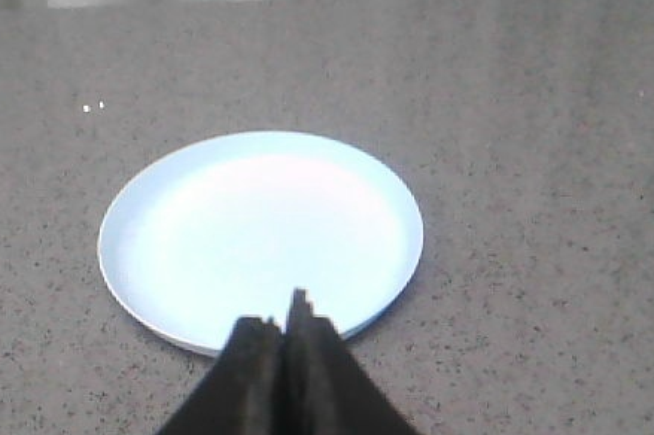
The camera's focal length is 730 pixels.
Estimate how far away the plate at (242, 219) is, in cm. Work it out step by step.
Real size ≈ 18.4 cm
Edges: (100, 260), (421, 217)
Size in the image = √((421 − 100)² + (260 − 217)²) = 324 px
Distance from the camera = focal length × real size / size in the image = 730 × 18.4 / 324 = 41.5 cm
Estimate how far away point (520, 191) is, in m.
0.47
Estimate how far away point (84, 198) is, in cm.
48.3
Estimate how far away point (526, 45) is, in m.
0.61
